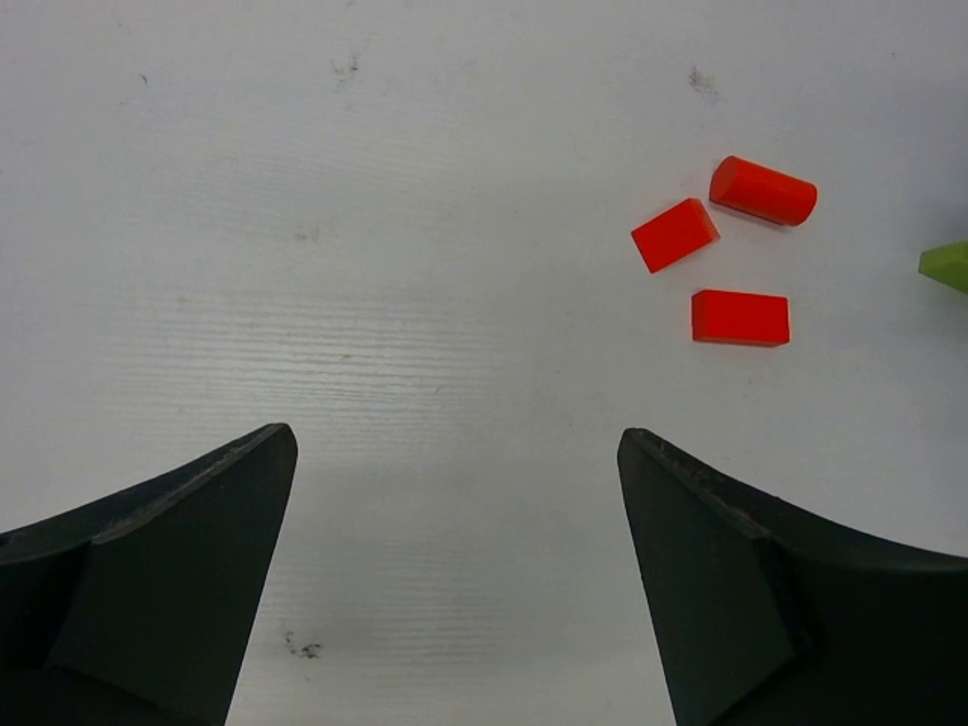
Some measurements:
fingertips → the red rectangular block at (744, 318): 21.6 centimeters.
sideways alignment to the red cylinder: Right by 14.5 centimeters.
depth to the red cylinder: 30.5 centimeters.
